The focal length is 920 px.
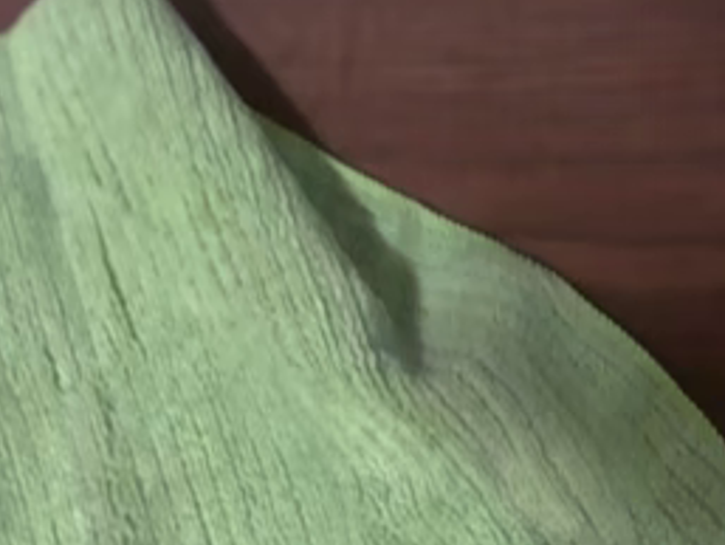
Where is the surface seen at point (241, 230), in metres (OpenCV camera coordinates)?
(-0.035, -0.012, 0.271)

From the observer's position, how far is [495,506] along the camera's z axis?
24.1cm

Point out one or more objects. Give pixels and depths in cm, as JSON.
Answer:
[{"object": "cloth", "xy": [241, 447], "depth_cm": 27.2}]

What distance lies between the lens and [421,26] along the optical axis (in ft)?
1.08

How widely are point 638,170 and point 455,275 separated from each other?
0.07 meters

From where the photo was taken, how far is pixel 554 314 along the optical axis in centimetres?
26.4

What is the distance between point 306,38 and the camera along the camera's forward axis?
0.34 m

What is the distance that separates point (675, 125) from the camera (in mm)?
294

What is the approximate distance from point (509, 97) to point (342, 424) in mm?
129

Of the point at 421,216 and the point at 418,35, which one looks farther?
the point at 418,35

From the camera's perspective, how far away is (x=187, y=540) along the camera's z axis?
10.36 inches

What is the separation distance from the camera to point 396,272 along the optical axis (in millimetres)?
285

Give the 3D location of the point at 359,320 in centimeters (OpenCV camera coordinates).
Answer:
(0.0, 1.3, 24.8)

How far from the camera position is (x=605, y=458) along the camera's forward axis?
240 millimetres

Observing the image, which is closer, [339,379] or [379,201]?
[339,379]

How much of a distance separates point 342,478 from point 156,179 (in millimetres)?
113

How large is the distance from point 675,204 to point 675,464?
3.45 inches

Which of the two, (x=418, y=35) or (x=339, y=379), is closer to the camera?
(x=339, y=379)
